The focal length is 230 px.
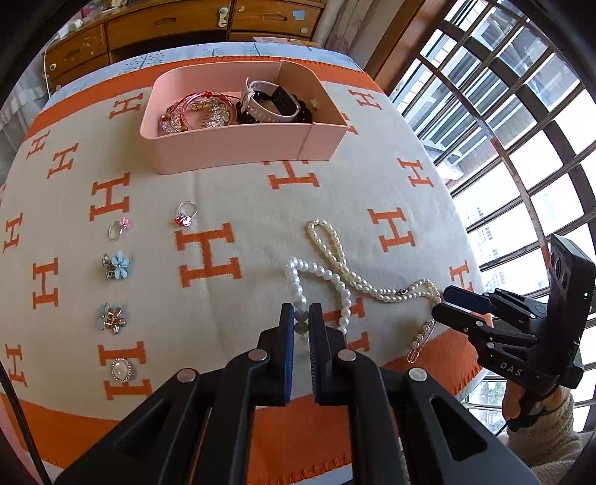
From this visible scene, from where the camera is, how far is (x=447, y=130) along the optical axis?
1114mm

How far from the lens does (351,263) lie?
0.622ft

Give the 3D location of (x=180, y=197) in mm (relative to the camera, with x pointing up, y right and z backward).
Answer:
(46, -97, -169)

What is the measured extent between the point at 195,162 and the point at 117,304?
5.19 inches

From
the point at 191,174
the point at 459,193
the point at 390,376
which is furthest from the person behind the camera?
the point at 459,193

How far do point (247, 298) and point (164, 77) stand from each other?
0.24m

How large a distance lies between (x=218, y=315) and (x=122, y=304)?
0.08 m

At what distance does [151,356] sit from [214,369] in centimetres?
4.7

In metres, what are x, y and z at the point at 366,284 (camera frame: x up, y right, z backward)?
(-0.026, 0.058, -0.183)

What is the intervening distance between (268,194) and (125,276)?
0.14 metres

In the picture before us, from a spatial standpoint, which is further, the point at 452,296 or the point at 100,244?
the point at 452,296

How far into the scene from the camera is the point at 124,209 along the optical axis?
152 mm

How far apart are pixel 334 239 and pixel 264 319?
0.286 feet

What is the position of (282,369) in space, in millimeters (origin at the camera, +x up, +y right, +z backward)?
(-42, -5, -76)

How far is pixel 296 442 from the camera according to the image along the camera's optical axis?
13.0 cm

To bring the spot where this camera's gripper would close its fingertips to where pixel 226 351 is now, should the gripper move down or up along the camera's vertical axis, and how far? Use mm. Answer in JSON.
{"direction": "down", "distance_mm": 33}

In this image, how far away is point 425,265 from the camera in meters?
0.21

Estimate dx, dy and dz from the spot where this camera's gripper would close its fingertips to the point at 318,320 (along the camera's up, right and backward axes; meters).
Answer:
(0.003, 0.011, 0.026)

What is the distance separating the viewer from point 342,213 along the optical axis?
0.20 meters

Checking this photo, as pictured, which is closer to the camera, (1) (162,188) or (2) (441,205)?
(1) (162,188)

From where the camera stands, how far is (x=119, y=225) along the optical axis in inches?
5.79

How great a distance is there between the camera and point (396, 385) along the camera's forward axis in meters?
0.07

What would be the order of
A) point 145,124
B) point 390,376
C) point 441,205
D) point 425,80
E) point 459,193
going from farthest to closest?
point 425,80
point 459,193
point 441,205
point 145,124
point 390,376

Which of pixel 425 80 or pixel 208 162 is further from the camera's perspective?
pixel 425 80

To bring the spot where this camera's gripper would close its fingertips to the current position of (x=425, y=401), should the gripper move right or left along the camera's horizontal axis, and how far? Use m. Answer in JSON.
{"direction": "right", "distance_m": 0.040}

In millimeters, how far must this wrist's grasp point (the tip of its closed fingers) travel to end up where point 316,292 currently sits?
46

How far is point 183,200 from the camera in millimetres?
169
